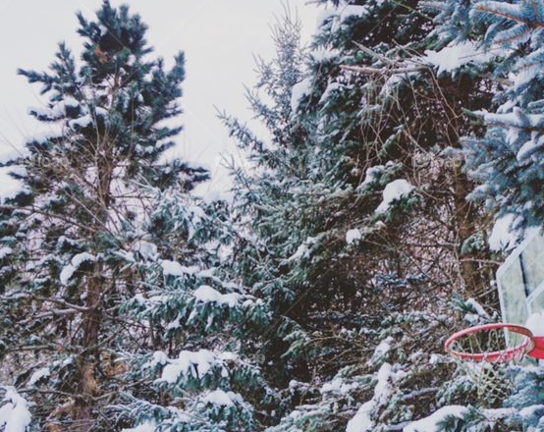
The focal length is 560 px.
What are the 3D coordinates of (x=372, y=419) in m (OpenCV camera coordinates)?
(1.04, 2.15, 5.90)

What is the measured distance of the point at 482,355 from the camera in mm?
4844

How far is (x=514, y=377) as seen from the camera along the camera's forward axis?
363cm

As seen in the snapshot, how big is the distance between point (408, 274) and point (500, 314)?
299 centimetres

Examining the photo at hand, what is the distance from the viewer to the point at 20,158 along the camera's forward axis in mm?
8754

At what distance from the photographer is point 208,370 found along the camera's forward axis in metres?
6.57

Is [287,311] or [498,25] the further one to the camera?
[287,311]

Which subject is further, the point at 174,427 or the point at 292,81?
the point at 292,81

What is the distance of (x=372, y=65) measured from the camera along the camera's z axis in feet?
25.8

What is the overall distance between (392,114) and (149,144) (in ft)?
13.7

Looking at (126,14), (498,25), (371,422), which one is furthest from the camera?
(126,14)

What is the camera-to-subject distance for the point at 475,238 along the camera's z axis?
7022 mm

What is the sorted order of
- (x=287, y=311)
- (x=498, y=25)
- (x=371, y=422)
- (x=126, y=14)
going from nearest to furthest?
(x=498, y=25) < (x=371, y=422) < (x=287, y=311) < (x=126, y=14)

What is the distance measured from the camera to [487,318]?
5839mm

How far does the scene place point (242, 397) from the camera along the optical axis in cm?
725

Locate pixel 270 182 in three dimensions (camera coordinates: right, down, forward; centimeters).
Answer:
(-5, -56, 942)

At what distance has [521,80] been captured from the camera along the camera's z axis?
3.83 meters

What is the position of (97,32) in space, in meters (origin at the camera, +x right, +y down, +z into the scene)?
(-3.16, -3.30, 10.02)

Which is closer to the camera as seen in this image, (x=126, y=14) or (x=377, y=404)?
(x=377, y=404)

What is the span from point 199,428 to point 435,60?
5090mm

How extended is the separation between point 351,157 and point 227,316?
9.58 ft

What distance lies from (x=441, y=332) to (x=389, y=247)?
4.50ft

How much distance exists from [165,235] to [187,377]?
9.36 feet
